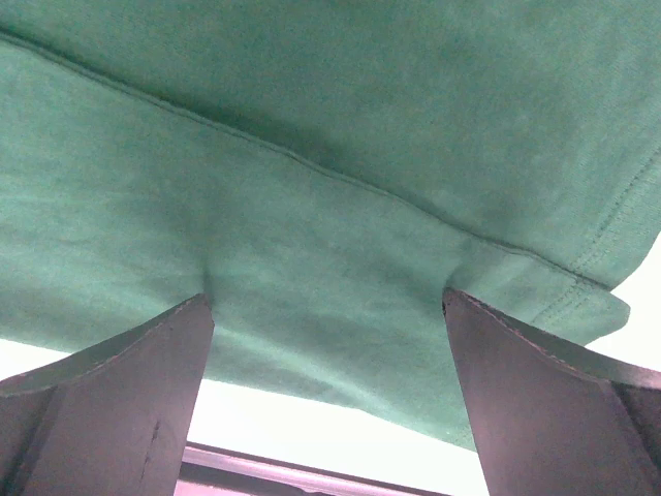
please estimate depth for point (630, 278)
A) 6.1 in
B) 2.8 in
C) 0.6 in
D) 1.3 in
A
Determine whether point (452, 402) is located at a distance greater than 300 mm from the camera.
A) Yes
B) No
B
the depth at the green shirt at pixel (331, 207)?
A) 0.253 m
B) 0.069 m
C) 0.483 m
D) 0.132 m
D
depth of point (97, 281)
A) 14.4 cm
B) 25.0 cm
A
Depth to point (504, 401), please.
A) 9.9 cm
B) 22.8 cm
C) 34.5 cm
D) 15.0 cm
A
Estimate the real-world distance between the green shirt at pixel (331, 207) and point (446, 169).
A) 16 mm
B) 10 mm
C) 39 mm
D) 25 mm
C
